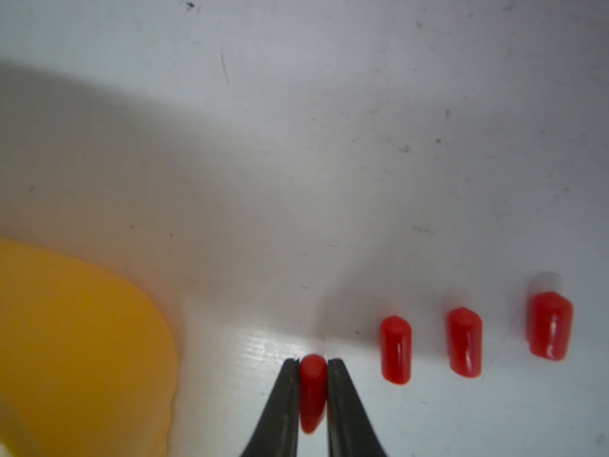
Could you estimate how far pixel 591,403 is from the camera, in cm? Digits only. 10.8
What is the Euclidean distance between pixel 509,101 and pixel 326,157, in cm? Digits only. 6.8
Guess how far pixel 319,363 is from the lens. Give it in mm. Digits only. 88
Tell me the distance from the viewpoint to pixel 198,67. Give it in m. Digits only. 0.094
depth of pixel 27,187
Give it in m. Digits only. 0.105
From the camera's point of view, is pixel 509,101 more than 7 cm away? yes
